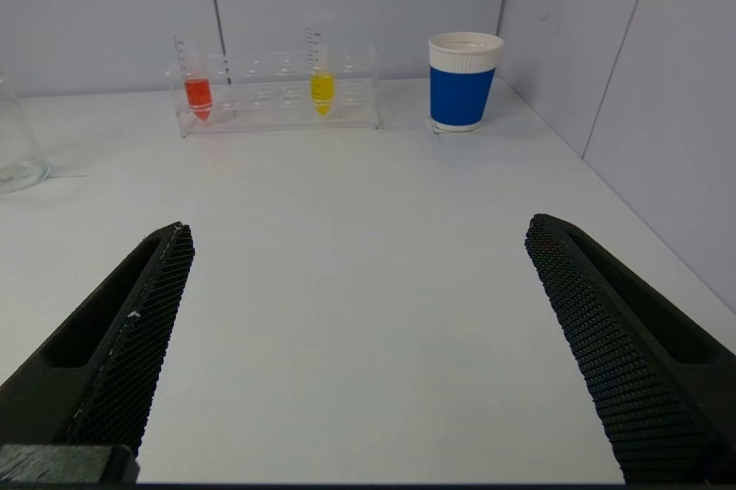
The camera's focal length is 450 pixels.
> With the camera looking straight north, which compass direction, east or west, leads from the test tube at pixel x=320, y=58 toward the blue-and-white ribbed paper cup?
east
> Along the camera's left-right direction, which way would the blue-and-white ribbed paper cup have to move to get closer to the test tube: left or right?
left
